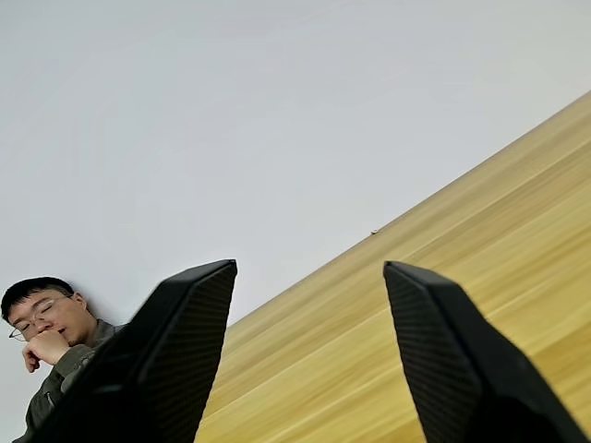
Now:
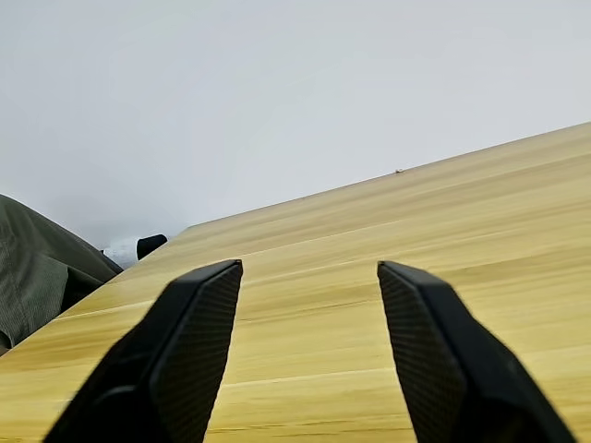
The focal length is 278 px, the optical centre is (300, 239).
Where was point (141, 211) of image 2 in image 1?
hidden
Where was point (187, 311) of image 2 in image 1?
on the gripper
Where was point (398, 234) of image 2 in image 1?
hidden
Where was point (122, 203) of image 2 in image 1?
hidden
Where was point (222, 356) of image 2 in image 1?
on the gripper
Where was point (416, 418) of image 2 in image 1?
on the gripper
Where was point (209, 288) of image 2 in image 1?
on the gripper
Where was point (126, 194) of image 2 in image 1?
hidden
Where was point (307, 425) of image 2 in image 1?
out of view
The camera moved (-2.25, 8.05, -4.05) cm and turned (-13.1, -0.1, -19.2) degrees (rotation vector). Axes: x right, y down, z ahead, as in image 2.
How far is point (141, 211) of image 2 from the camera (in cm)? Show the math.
Same point in image 1: hidden, so can't triangulate
Depth by eye ≈ 86.0 cm
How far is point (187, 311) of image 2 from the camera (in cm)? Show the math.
Same point in image 1: it moves with the camera, so can't triangulate
Depth by eye ≈ 6.4 cm
